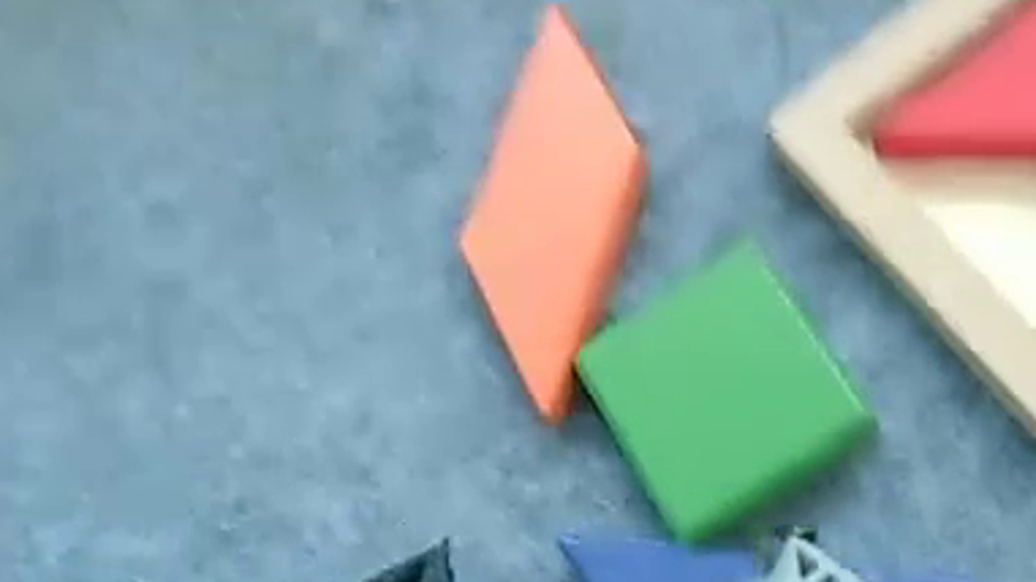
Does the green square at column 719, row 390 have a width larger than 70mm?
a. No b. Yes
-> a
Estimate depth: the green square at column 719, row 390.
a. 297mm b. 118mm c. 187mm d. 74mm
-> c
